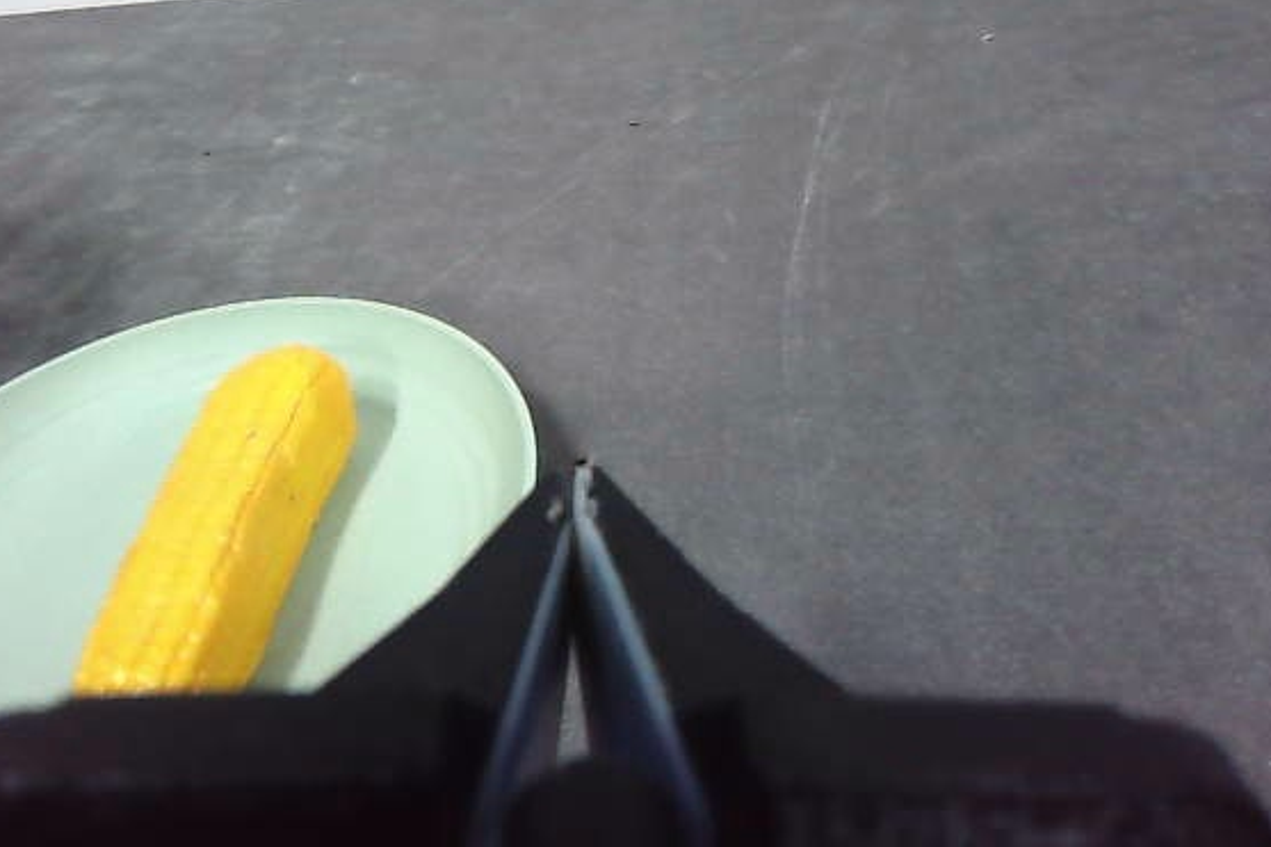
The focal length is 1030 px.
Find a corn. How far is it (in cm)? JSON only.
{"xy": [199, 590], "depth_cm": 23.5}
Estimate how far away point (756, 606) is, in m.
0.26
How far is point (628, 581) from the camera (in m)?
0.10
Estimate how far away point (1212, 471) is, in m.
0.28
